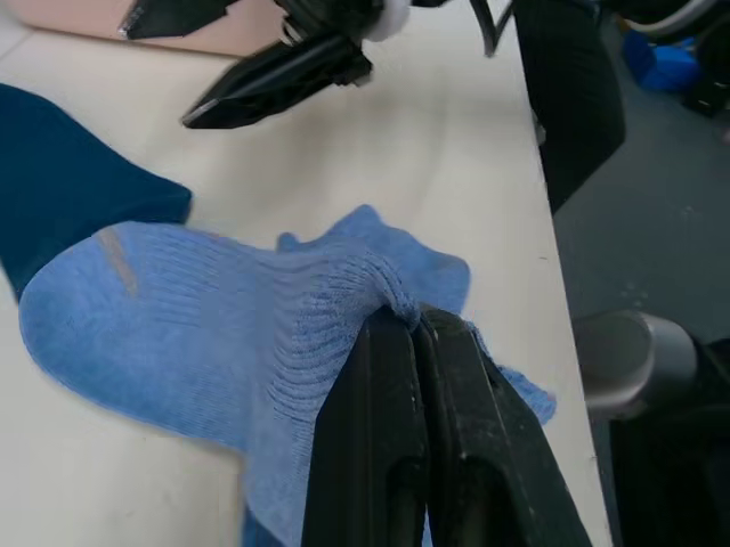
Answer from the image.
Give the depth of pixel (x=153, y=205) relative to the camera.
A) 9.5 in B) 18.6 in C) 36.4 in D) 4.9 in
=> A
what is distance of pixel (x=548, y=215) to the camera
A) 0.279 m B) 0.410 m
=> A
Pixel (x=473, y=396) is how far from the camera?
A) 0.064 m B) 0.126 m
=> A
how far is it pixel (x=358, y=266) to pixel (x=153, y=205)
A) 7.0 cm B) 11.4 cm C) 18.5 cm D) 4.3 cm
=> C
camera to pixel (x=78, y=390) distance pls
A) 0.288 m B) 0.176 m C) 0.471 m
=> B
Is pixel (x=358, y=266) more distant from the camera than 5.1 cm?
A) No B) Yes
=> B
